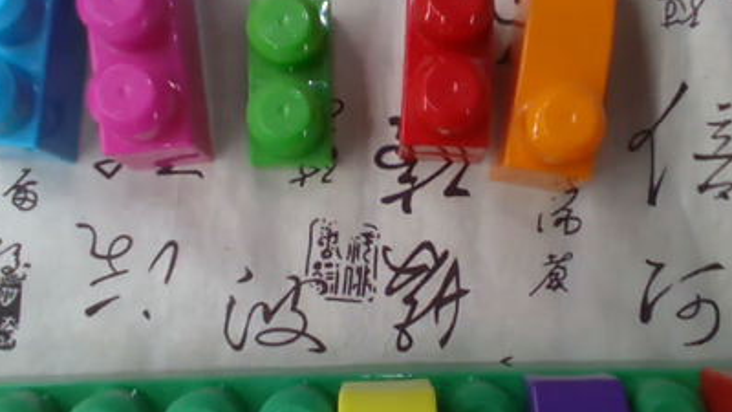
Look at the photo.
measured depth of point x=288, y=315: 0.31 meters
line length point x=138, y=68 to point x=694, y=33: 0.21 meters
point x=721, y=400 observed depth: 0.27 meters
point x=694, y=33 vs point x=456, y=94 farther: point x=694, y=33
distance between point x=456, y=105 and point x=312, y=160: 0.06 meters
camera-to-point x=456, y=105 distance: 0.27 meters
